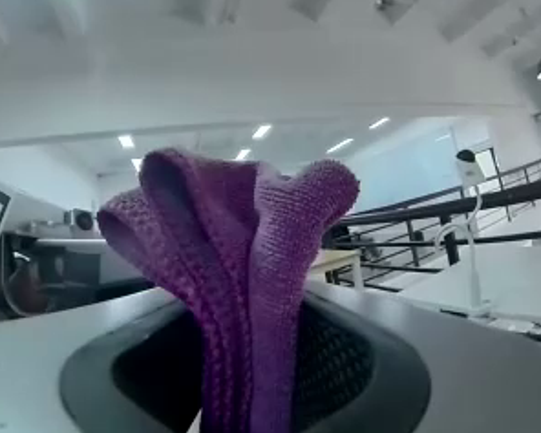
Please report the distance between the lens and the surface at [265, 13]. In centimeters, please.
290.9 cm from the camera.
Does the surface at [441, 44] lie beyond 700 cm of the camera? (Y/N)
N
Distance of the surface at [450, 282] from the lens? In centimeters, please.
106.5 cm, roughly.
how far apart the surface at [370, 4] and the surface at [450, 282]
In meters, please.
3.957 m
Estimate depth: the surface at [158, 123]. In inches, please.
Somewhere near 103.6 in.
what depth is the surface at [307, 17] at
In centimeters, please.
Its depth is about 312.3 cm.
